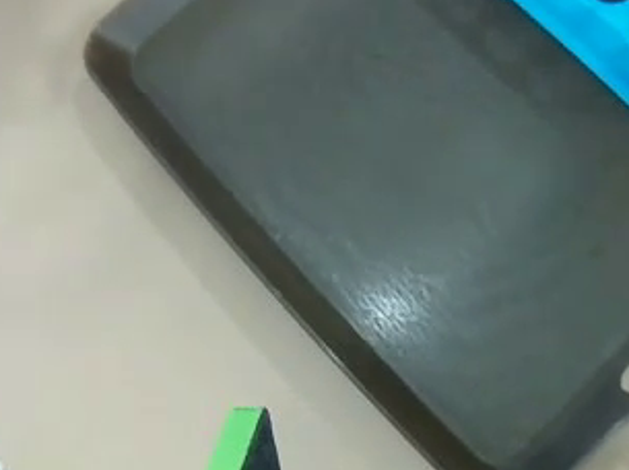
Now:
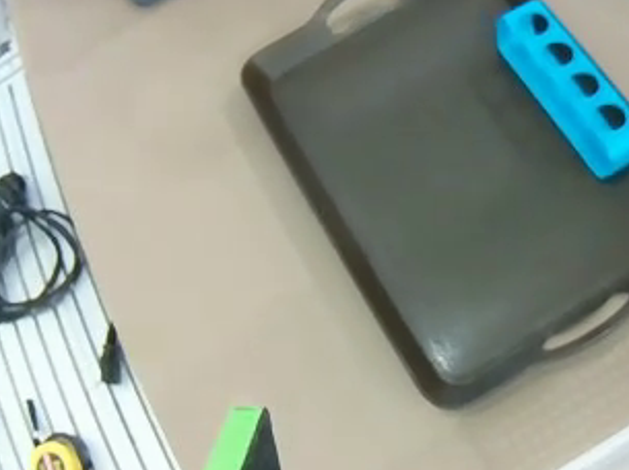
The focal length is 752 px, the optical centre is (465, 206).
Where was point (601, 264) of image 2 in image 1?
out of view
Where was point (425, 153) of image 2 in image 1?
[383, 123]
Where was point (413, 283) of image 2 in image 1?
[410, 327]
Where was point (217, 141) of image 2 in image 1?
[73, 162]
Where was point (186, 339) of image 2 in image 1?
[99, 469]
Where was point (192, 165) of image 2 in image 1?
[46, 207]
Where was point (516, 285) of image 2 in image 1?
[562, 299]
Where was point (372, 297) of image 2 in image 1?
[357, 370]
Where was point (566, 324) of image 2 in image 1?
out of view
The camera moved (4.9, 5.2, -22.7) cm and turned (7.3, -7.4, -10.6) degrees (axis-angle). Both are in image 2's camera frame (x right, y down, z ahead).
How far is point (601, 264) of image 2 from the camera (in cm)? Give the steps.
Same point in image 1: out of view, so can't triangulate
Estimated depth ~ 62.7 cm
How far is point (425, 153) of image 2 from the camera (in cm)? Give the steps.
Same point in image 1: (383, 123)
Lens distortion: small
Corrected for the turn = (383, 123) rotated by (-7.3, 7.4, 10.6) degrees = (488, 214)
Disparity in x = 488 - 425 = 63 px
Pixels from centre = 488 - 465 = 23 px
Depth = (focal length * move right - pixels from centre * move ahead) / disparity = (752 * 4.9 - 23 * (-22.7)) / 63 = (3684.8 - (-522.1)) / 63 = 4206.9 / 63 = 66.8 cm
